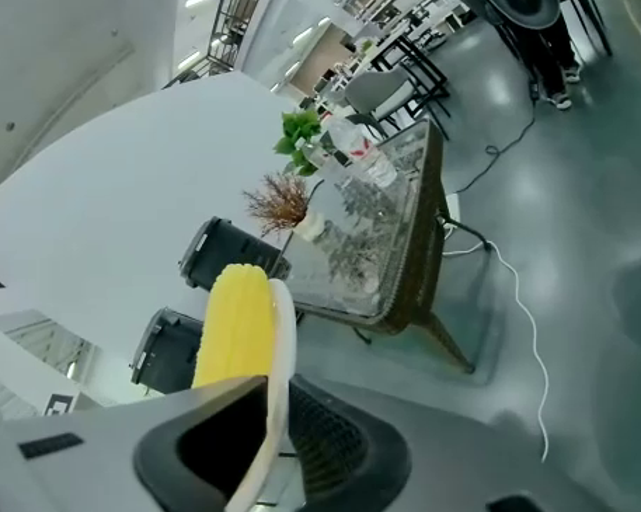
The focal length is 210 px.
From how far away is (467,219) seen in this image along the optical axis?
1037mm

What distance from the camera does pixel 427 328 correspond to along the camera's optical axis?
613 millimetres

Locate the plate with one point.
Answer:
[279,369]

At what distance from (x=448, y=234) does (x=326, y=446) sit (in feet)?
4.075

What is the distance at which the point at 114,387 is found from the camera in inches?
65.66

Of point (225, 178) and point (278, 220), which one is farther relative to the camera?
point (225, 178)

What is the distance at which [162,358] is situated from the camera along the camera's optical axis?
3.551ft

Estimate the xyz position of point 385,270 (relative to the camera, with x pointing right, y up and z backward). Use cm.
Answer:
(12.6, -2.6, -41.4)

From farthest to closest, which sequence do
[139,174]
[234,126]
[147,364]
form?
[234,126]
[139,174]
[147,364]

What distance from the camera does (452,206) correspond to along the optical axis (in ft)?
3.725

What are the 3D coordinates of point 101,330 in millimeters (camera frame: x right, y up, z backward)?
(-2048, -679, -1282)

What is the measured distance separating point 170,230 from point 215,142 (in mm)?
1160

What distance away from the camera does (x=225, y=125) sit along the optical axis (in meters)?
2.204

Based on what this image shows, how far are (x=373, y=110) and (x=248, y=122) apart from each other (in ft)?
5.551

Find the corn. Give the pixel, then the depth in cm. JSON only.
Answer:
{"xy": [234, 331], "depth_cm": 11.3}

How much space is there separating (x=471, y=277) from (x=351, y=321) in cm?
77.9

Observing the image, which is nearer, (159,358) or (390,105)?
(159,358)

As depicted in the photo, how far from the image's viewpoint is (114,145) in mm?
1504

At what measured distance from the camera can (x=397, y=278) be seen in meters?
0.373
